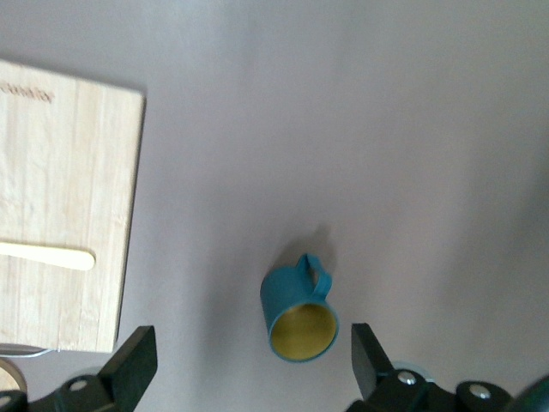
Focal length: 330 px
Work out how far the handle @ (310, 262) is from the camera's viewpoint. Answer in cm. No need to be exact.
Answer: 39
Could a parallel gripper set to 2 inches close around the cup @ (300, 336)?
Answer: No
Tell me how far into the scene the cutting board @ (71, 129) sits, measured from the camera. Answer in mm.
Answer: 341
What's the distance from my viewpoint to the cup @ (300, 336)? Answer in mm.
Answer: 404
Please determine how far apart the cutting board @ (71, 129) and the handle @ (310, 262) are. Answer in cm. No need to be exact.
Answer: 30
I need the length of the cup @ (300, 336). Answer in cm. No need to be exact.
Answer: 11
